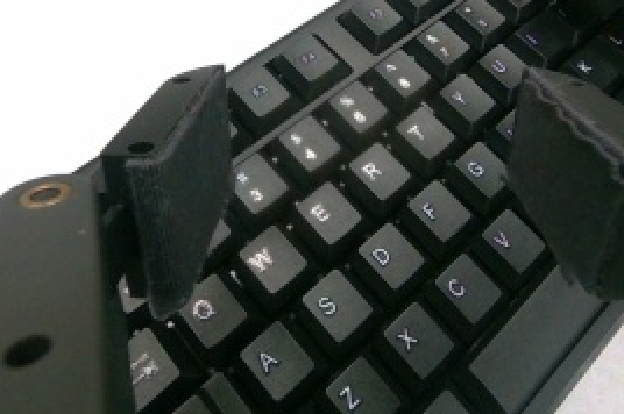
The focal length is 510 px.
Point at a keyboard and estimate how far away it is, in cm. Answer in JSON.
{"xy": [383, 312], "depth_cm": 12.7}
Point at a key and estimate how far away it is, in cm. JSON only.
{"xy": [336, 312], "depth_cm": 12.3}
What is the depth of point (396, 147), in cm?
14.7
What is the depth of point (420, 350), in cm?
12.1
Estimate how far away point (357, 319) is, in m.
0.123
